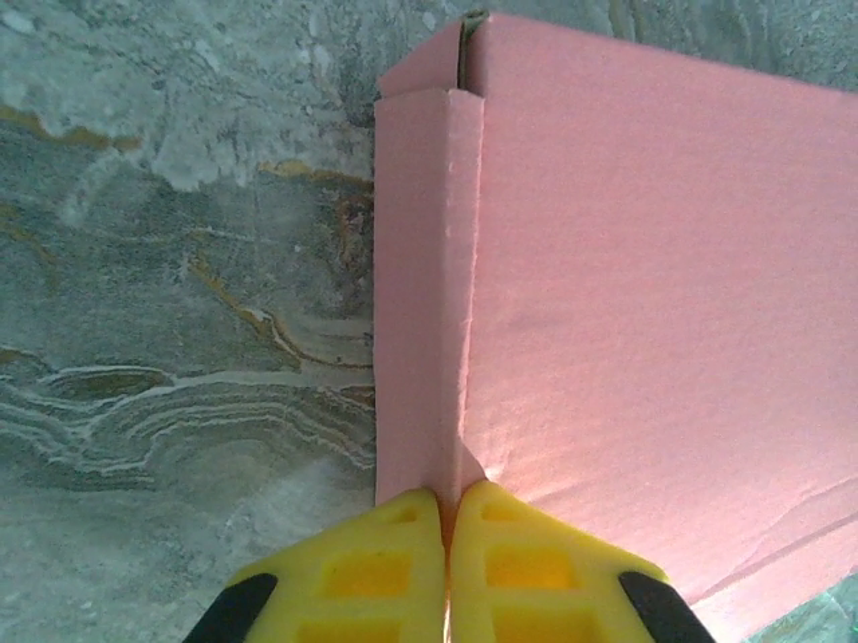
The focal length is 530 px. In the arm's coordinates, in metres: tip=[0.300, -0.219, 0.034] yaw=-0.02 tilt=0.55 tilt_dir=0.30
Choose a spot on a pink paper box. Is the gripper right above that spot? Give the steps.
Pink paper box: at (618, 221)
Going straight down, the gripper lands at: (401, 474)
Offset right in the image ≈ 0.035 m
Offset up in the image ≈ 0.051 m
Image right, in the arm's axes = (cos(yaw), sin(yaw)) = (cos(-0.02), sin(-0.02)) = (1.000, -0.020)
Image up, in the arm's axes = (-sin(yaw), cos(yaw)) = (0.020, 1.000)
Move = offset right × image right + offset up × image up = 0.035 × (1.000, -0.020) + 0.051 × (0.020, 1.000) = (0.036, 0.050) m
New position = tip + move = (0.300, -0.219) + (0.036, 0.050) = (0.336, -0.169) m
Distance to move = √(0.036² + 0.050²) = 0.062 m
Lined up (within 0.02 m)? 0.062 ≥ 0.02, so no
